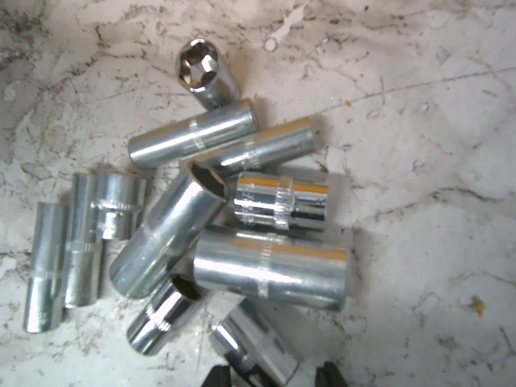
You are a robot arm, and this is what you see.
required jaw opening for the short socket at (255, 358) (inches) = 0.7
the short socket at (255, 358) length estimate (inches) = 1.1
